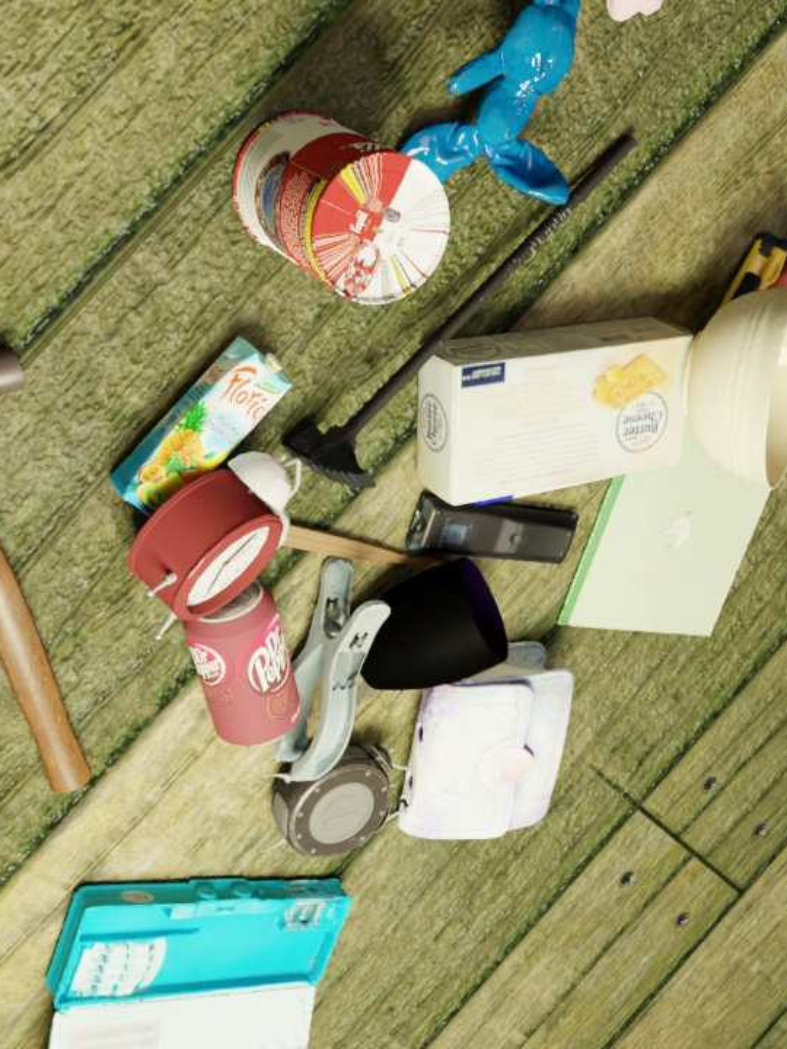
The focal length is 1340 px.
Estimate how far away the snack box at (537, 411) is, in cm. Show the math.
Edges: (416, 427), (686, 394)
Physical size across the line of sight ≈ 19.9 cm
Size in the image = √((686 − 416)² + (427 − 394)²) = 272 px
Distance = focal length × physical size ÷ size in the image = 1340 × 19.9 ÷ 272 = 98.0 cm
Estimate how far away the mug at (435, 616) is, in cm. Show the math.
Edges: (361, 673), (503, 620)
Physical size across the line of sight ≈ 11.3 cm
Size in the image = √((503 − 361)² + (673 − 620)²) = 152 px
Distance = focal length × physical size ÷ size in the image = 1340 × 11.3 ÷ 152 = 99.6 cm
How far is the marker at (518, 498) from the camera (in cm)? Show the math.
Edges: (472, 502), (625, 477)
Physical size across the line of sight ≈ 11.9 cm
Size in the image = √((625 − 472)² + (502 − 477)²) = 155 px
Distance = focal length × physical size ÷ size in the image = 1340 × 11.9 ÷ 155 = 102.9 cm
